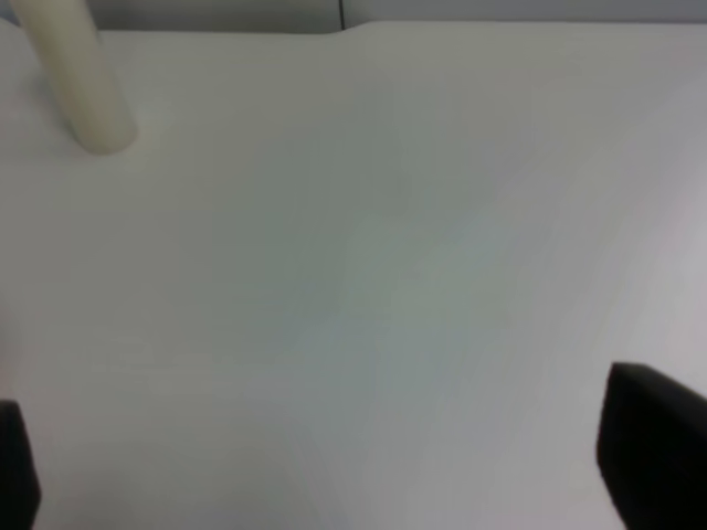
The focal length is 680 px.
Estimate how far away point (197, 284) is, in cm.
39.5
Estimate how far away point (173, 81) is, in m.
0.515
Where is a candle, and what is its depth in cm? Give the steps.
Location: (78, 87)
Endpoints: (48, 83), (107, 55)
Size in the image = sqrt((107 - 48)**2 + (83 - 55)**2) = 65 px
True size ~ 4.0 cm
Depth = focal length * true size / size in the image = 680 * 4.0 / 65 = 41.8 cm
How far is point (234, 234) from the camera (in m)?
0.419
